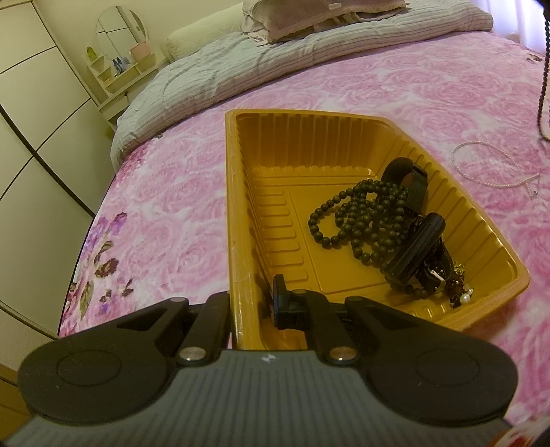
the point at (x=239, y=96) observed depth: 64.3 centimeters
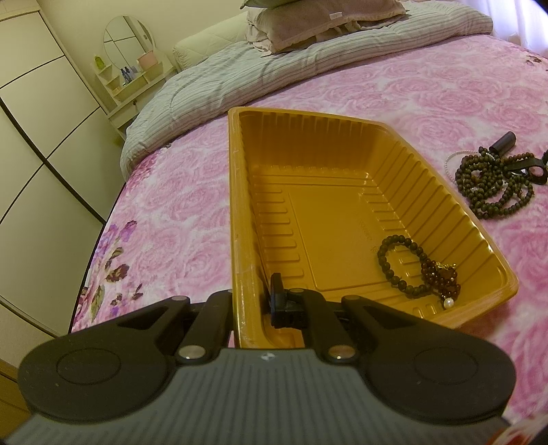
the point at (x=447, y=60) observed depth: 48.3 centimeters
